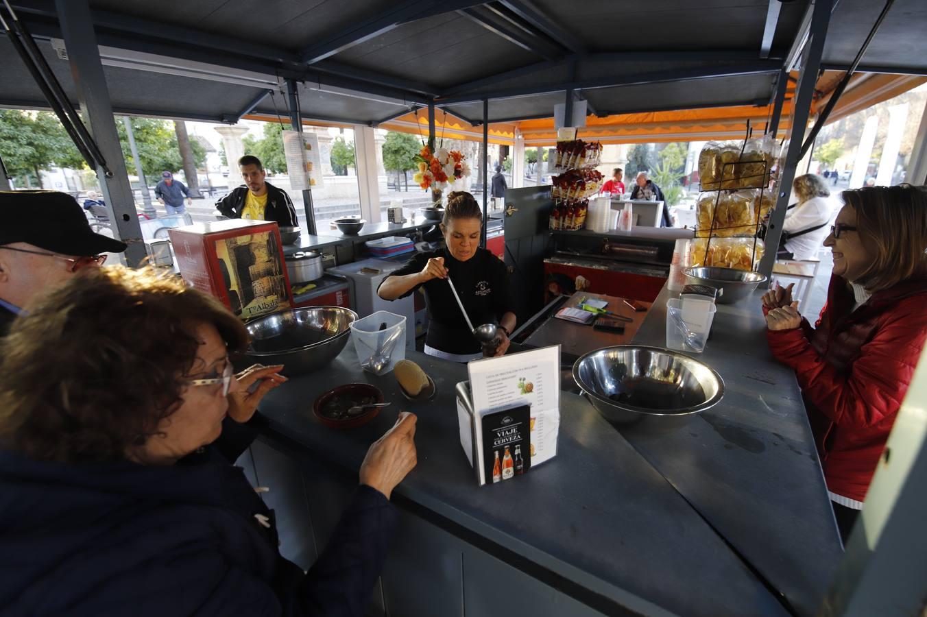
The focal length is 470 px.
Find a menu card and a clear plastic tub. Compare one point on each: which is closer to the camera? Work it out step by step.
Menu card: pixel (515, 411), depth: about 95.1 cm
Clear plastic tub: pixel (378, 337), depth: about 140.3 cm
Depths: 95.1 < 140.3
Answer: menu card
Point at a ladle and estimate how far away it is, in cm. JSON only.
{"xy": [478, 331], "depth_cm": 144.8}
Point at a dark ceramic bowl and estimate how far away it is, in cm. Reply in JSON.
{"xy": [345, 400], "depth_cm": 128.4}
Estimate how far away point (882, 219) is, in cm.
123.0
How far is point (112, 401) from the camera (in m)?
0.724
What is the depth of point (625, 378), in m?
1.294
